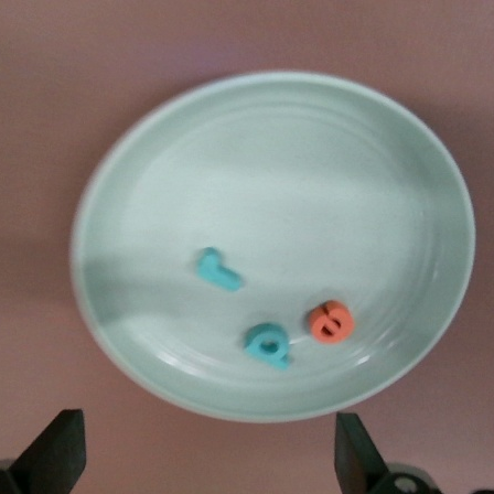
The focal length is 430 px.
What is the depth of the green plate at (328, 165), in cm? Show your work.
Actual size ≈ 19.4 cm
Edge pixels: (71, 248), (474, 248)
Size in the image = 474 - 71 = 403 px
Depth = focal length × actual size / size in the image = 430 × 19.4 / 403 = 20.7 cm
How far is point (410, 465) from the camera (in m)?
0.322
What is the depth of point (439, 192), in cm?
20.2
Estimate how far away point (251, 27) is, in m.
0.181
